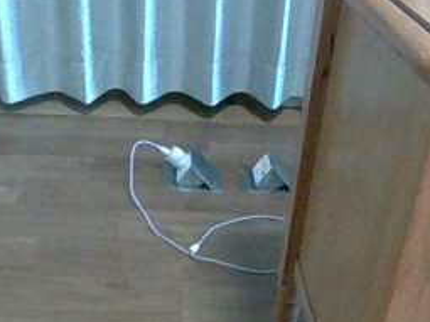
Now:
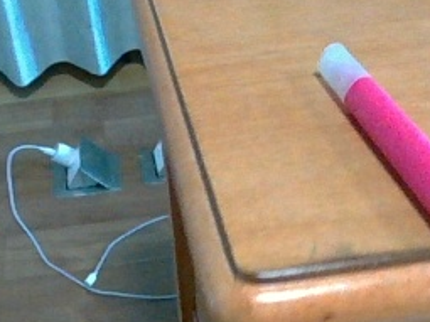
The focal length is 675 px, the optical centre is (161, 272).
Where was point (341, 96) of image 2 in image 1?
out of view
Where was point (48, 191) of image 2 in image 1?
[158, 183]
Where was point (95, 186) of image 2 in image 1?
[200, 185]
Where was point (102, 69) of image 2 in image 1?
[213, 101]
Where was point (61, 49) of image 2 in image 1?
[180, 81]
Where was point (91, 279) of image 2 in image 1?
[194, 248]
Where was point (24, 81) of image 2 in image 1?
[144, 100]
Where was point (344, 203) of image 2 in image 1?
out of view
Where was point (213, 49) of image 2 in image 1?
out of view
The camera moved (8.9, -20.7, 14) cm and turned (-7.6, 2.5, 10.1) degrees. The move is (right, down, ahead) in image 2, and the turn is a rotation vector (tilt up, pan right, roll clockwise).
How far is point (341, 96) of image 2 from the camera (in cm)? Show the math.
In image 1: out of view, so can't triangulate
Depth ≈ 30.2 cm
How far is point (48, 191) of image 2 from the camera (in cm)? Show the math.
In image 1: (158, 183)
Lens distortion: small
Without the rotation = (158, 183) rotated by (7.6, -2.5, -10.1) degrees = (104, 95)
Shift in y = 95 − 191 = -96 px
Pixels from centre = 95 − 272 = -177 px
Depth = (focal length × move down − pixels from centre × move ahead) ÷ shift = (675 × (-20.7) − (-177) × 14) ÷ (-96) = (-13972.5 − (-2478)) ÷ (-96) = -11494.5 ÷ (-96) = 119.7 cm
